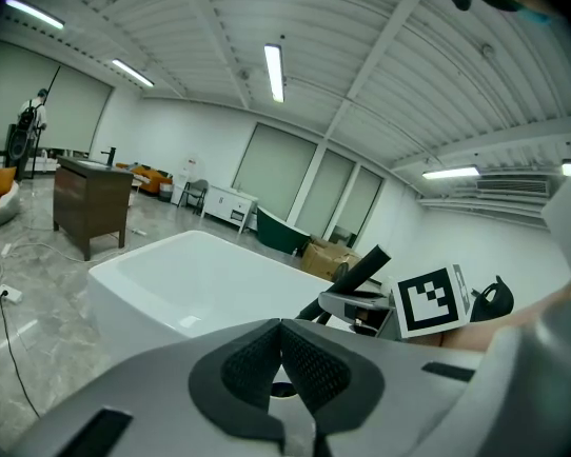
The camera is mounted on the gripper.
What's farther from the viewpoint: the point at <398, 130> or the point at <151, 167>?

the point at <151, 167>

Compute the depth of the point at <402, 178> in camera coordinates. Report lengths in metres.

about 3.39 m

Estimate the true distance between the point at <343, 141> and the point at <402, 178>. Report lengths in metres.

about 1.72 m

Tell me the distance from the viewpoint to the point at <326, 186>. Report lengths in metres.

about 3.76 m

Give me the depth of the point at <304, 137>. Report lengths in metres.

about 3.59 m

